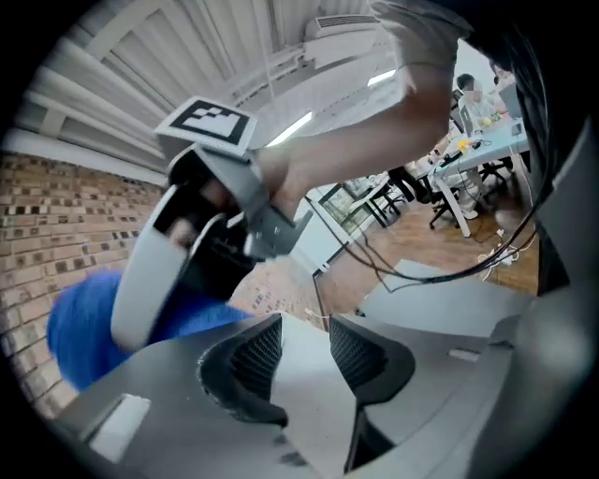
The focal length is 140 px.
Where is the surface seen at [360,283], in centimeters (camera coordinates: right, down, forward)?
(82.9, 60.9, 190.2)

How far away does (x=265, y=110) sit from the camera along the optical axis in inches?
66.59

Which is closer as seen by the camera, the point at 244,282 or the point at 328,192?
the point at 244,282

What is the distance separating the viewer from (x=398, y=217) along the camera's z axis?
2455 millimetres

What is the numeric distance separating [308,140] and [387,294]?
58.9 cm

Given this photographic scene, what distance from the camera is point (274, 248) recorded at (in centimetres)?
12.6

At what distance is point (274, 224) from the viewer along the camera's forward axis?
0.127 m

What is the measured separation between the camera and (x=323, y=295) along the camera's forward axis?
7.984ft

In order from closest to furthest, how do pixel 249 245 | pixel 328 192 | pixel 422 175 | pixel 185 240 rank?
pixel 185 240
pixel 249 245
pixel 422 175
pixel 328 192

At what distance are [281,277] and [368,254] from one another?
153.9 cm

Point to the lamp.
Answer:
(309, 398)

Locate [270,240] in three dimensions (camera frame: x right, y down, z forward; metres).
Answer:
(-0.029, 0.000, 0.124)

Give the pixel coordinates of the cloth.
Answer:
(84, 327)

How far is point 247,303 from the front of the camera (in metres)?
0.933

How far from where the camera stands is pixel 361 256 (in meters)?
2.479

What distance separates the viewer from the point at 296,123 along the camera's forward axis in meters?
1.765

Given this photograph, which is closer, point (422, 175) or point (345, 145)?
point (345, 145)

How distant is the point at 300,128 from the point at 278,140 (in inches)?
43.94

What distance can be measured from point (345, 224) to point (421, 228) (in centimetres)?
185.7
